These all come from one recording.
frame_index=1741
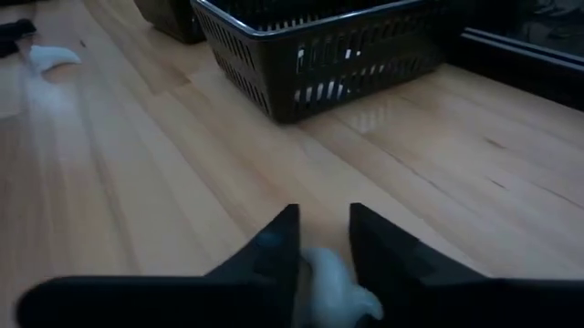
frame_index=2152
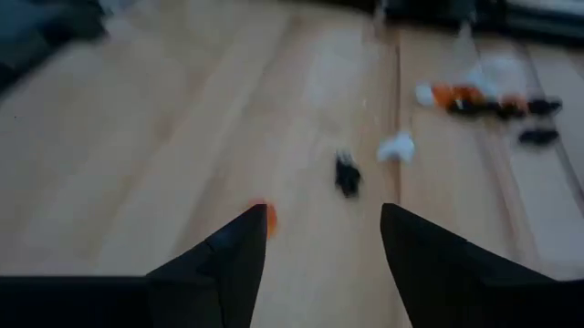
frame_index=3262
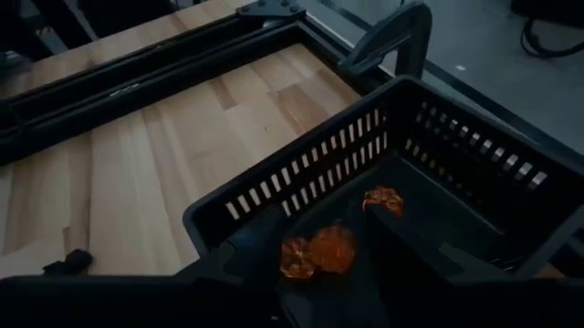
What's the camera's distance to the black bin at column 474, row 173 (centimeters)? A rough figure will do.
About 17cm.

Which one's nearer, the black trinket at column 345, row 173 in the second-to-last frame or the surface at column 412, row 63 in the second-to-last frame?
The black trinket at column 345, row 173 in the second-to-last frame, by the look of it.

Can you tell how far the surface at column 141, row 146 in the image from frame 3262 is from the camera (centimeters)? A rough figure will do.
Close to 25cm.

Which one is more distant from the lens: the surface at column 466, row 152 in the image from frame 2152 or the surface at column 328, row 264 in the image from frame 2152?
The surface at column 466, row 152 in the image from frame 2152 is the more distant one.

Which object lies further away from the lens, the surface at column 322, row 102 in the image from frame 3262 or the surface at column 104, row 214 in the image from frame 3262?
The surface at column 322, row 102 in the image from frame 3262 is further away.

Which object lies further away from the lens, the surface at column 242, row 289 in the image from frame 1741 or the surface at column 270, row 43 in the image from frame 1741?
The surface at column 270, row 43 in the image from frame 1741 sits farther back.

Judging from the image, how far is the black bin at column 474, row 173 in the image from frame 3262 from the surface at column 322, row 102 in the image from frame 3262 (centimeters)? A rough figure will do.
About 13cm.

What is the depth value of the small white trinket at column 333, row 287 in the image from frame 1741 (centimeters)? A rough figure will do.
Depth: 8cm.

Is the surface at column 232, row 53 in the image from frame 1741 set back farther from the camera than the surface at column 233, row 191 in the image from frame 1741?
yes

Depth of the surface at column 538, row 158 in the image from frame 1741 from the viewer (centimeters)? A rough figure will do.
It's roughly 12cm from the lens.

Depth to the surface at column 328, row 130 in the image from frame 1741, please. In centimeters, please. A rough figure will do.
The depth is 15cm.

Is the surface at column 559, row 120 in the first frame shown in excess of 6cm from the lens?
yes

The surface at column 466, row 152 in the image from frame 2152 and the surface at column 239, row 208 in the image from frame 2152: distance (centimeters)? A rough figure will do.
Around 19cm.

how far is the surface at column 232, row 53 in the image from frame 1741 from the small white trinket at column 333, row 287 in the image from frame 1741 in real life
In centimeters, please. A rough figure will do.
~12cm

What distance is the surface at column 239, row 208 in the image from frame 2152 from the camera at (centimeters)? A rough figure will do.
The camera is 20cm from the surface at column 239, row 208 in the image from frame 2152.

